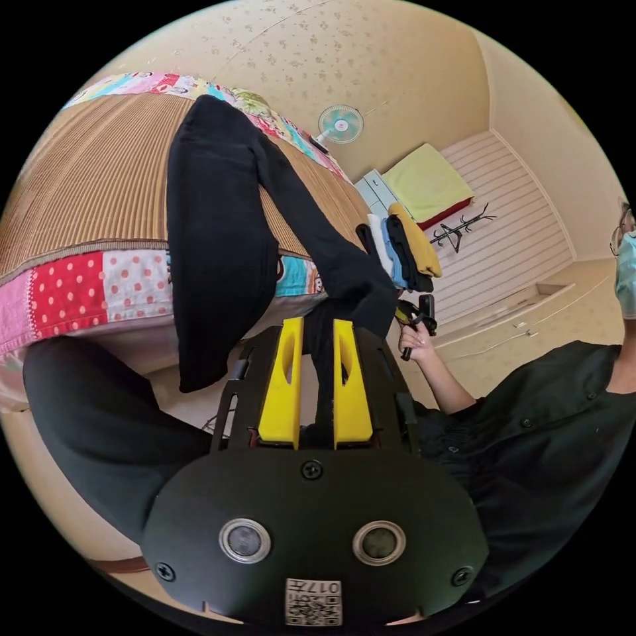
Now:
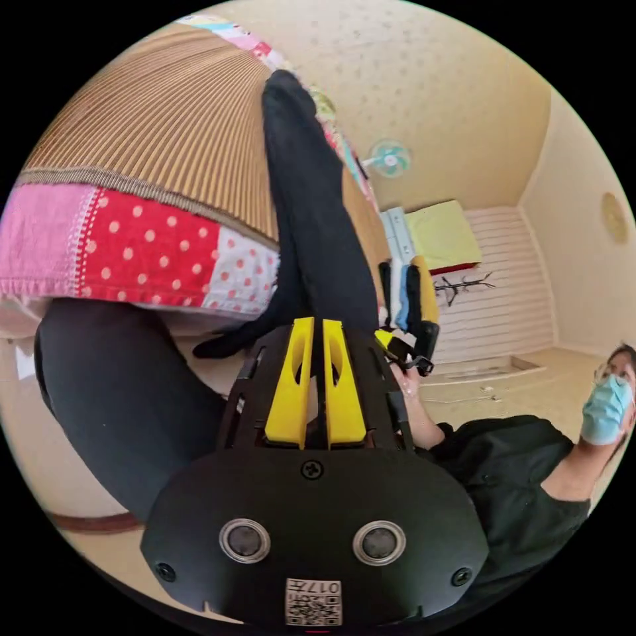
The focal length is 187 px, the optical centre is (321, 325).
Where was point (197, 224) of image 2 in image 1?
[86, 260]
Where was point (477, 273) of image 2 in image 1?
[475, 209]
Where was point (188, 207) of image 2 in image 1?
[78, 251]
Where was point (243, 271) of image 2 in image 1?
[130, 279]
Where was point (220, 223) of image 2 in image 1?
[102, 249]
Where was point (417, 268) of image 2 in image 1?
[396, 216]
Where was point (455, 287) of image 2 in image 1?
[457, 231]
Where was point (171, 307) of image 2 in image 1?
[89, 329]
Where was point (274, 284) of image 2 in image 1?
[170, 280]
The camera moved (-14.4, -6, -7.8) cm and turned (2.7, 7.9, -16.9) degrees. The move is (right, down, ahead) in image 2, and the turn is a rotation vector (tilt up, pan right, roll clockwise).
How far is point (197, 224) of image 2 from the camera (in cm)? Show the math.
Match in image 1: (86, 260)
Lens distortion: too large to triangulate
Depth by eye ≈ 14.6 cm
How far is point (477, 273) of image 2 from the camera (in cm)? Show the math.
Match in image 1: (475, 209)
Lens distortion: too large to triangulate
Depth by eye ≈ 211.6 cm
